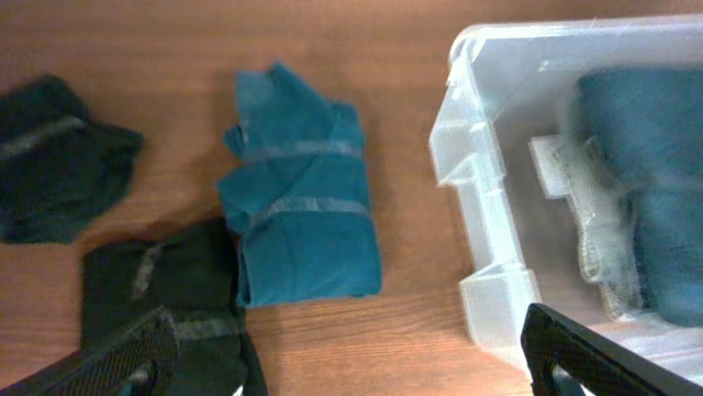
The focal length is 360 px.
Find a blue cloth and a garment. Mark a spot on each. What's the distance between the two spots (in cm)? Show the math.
Blue cloth: at (293, 196), depth ≈ 30.3 cm
Garment: at (67, 153), depth ≈ 33.3 cm
Difference across the image ≈ 22.4 cm
Depth difference = 33.3 − 30.3 = 3.0 cm
Total distance = √(difference across the image² + depth difference²) = √(22.4² + 3.0²) = 22.6 cm
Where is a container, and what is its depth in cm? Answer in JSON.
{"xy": [521, 62], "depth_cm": 31.8}
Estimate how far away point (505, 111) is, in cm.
40.0
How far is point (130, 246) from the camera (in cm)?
32.2
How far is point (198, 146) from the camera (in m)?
0.389
